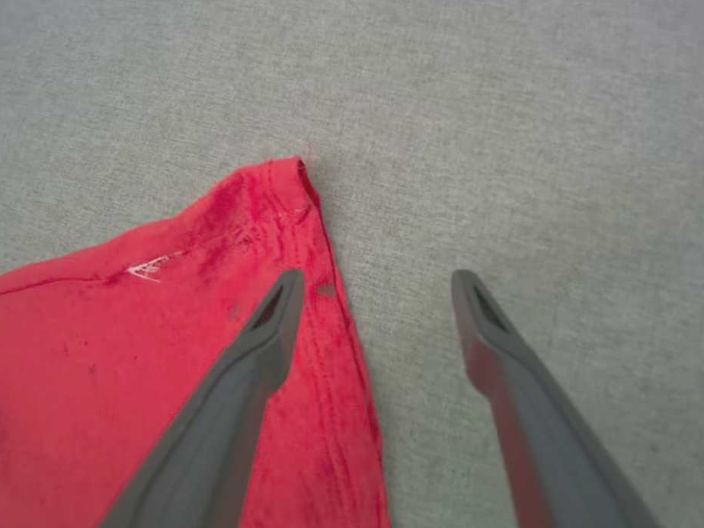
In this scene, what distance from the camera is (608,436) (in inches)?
5.14

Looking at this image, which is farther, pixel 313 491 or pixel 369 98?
pixel 369 98

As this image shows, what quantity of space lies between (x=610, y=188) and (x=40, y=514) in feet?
0.896

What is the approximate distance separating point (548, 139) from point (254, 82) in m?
0.139

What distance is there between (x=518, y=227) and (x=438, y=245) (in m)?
0.034

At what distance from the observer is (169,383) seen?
157 millimetres

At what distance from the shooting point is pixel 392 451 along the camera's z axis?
141 mm

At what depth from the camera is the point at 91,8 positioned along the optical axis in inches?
8.28

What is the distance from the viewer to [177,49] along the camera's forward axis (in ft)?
0.633

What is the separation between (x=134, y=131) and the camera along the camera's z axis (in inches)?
7.31

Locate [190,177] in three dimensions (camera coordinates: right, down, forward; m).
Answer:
(-0.075, -0.040, 0.175)

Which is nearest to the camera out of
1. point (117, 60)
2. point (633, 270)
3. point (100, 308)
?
point (633, 270)

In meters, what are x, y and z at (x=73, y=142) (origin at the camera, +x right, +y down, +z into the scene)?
(-0.140, -0.061, 0.191)

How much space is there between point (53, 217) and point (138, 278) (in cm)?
6.1

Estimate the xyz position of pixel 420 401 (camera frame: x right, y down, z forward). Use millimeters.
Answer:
(27, 53, 142)

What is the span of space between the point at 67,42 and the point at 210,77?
96 mm

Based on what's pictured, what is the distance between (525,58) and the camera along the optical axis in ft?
0.540

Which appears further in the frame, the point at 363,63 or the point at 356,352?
the point at 363,63

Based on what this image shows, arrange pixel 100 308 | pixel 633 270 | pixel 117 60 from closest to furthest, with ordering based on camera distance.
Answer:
1. pixel 633 270
2. pixel 100 308
3. pixel 117 60

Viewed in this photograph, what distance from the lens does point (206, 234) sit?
0.162 m

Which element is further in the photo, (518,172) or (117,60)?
(117,60)

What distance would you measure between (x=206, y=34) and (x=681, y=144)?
0.758 feet

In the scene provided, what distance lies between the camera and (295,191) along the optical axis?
154 mm
